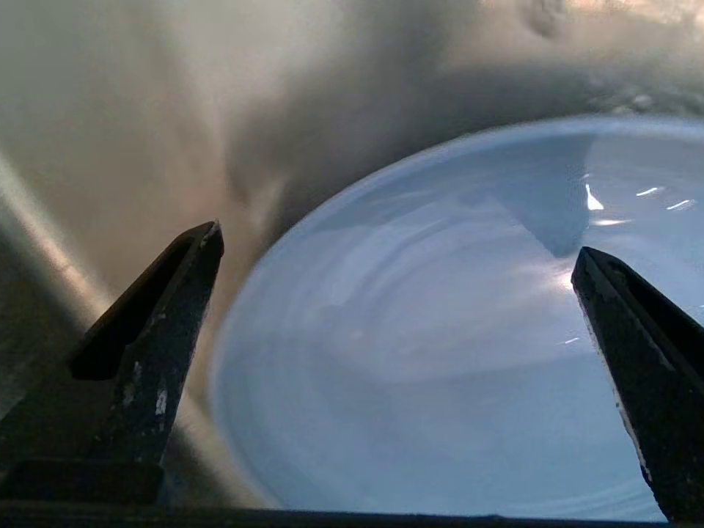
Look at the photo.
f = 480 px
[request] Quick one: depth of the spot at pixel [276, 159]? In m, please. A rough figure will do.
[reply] 0.12 m
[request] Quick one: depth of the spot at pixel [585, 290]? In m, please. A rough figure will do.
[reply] 0.12 m
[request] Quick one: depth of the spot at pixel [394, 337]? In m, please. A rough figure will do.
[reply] 0.15 m
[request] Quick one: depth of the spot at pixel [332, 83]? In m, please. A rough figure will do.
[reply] 0.11 m
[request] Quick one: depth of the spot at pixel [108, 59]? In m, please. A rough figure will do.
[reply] 0.11 m
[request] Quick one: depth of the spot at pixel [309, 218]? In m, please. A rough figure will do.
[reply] 0.12 m
